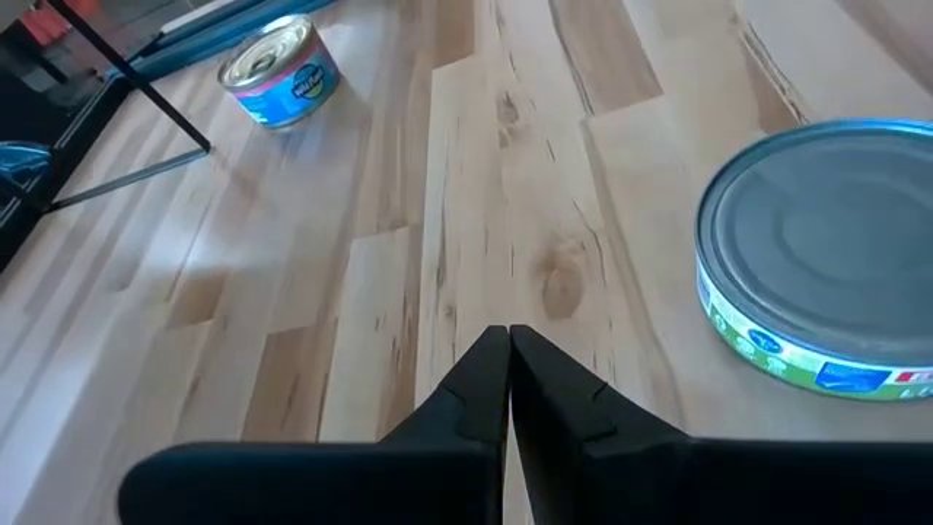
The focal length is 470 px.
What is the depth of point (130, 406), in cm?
25.2
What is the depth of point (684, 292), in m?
0.175
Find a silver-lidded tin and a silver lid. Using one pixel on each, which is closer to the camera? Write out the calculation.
Silver-lidded tin: pixel (280, 75), depth ≈ 33.9 cm
Silver lid: pixel (814, 220), depth ≈ 14.1 cm
Compare the depths: 14.1 < 33.9
Answer: silver lid
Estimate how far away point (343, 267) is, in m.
0.253
